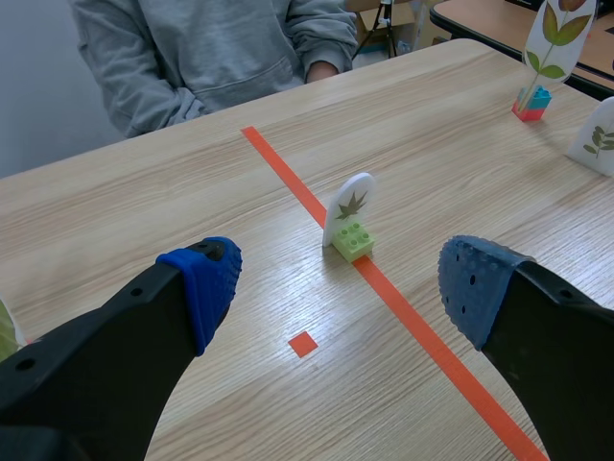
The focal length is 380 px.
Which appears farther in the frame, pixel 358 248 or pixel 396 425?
pixel 358 248

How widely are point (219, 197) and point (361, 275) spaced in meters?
0.200

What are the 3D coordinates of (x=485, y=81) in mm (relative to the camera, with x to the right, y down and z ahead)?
(310, -279, 659)

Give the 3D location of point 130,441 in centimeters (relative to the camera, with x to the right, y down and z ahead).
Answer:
(-4.1, 4.6, 8.4)

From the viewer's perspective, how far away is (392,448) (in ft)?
0.962

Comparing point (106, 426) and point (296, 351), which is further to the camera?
point (296, 351)

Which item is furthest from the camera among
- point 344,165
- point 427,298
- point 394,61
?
point 394,61

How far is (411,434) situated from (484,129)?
1.498ft

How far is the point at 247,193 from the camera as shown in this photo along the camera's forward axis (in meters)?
0.469

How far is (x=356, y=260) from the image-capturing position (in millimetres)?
407

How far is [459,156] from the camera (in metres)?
0.525

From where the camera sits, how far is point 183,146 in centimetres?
52.5

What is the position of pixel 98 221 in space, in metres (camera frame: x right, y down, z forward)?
(-0.247, -0.020, 0.436)

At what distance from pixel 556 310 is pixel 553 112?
657 mm

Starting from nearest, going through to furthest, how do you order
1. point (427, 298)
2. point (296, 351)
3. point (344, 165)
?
point (296, 351), point (427, 298), point (344, 165)

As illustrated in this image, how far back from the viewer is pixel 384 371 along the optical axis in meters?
0.332

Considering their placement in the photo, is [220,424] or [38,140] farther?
[38,140]

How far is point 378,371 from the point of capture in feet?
1.088

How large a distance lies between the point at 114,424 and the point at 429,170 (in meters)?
0.488

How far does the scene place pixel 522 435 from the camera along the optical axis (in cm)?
30.0

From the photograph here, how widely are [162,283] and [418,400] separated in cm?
28.6

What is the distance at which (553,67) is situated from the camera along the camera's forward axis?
1.689 ft

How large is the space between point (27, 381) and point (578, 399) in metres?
0.104
